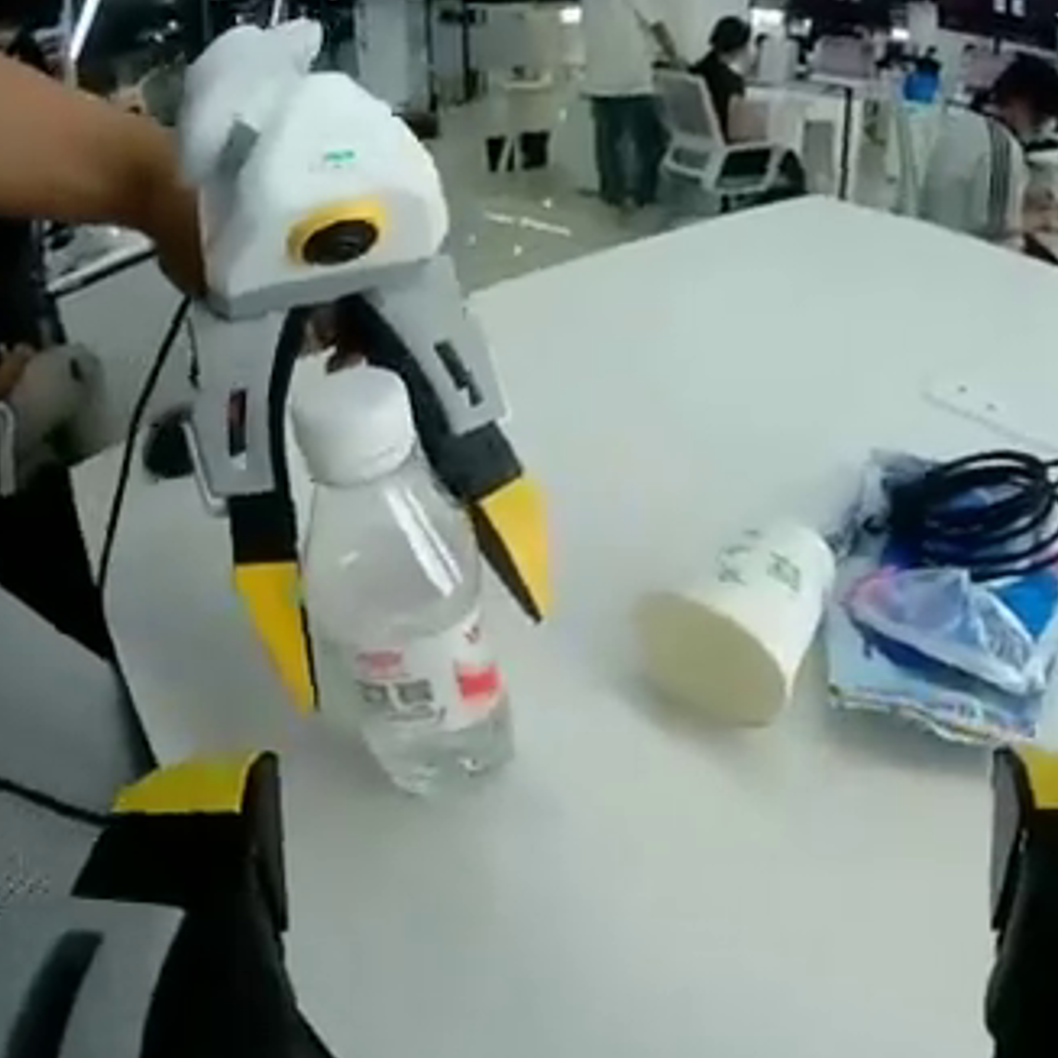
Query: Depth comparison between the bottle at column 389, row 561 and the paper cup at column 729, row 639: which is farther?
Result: the paper cup
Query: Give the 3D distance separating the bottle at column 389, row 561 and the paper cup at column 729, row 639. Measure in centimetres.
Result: It's about 14 cm.
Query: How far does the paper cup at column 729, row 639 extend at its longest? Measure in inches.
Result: My estimate is 3 in.
